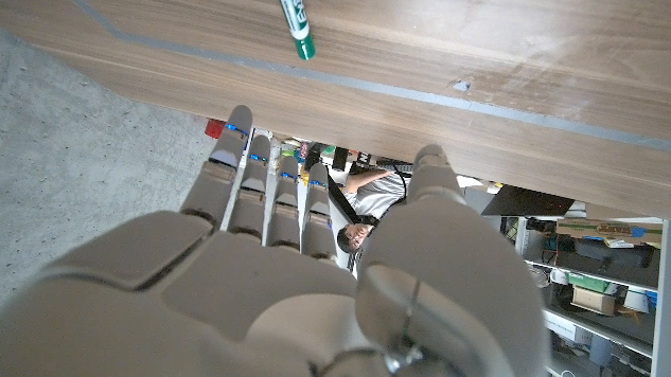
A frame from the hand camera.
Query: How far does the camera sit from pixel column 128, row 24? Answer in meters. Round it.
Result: 0.27
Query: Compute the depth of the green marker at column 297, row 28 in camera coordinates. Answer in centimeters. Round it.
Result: 20
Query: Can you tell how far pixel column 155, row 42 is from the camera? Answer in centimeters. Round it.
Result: 30
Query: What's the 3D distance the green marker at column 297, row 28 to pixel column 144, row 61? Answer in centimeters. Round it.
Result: 30
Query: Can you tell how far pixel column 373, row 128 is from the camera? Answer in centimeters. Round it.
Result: 40
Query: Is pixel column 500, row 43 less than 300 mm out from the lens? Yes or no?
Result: Yes
